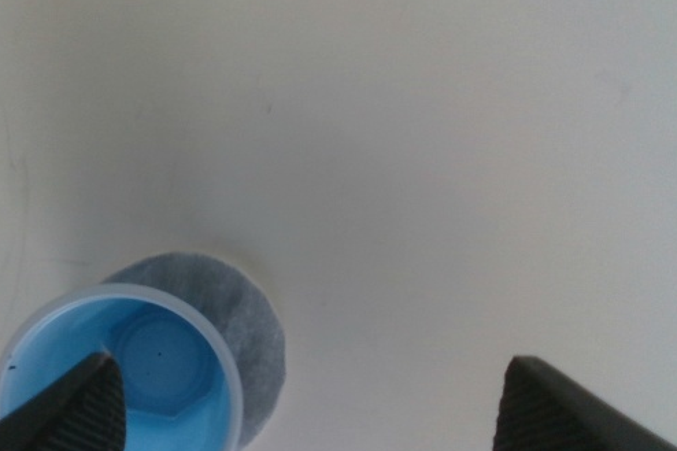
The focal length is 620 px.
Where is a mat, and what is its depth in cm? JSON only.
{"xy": [252, 332], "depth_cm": 25.8}
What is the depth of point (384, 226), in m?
0.262
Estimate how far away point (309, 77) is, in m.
0.262
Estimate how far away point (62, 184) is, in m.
0.266
